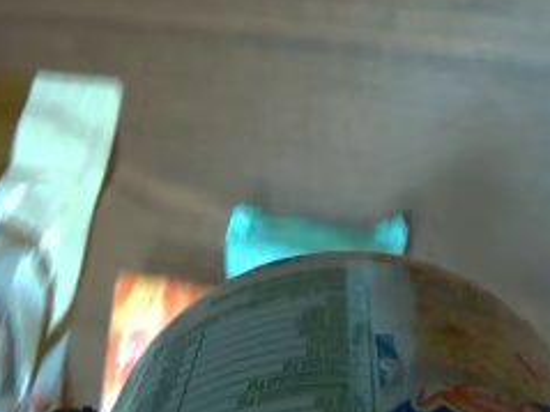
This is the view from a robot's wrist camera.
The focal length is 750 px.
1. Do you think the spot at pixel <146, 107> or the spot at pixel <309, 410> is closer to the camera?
spot at pixel <309, 410>
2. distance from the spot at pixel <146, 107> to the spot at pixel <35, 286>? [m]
0.098
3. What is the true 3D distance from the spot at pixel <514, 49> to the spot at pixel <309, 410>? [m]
0.277
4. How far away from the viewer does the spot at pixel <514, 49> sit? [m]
0.314
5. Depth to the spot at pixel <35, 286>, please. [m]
0.366
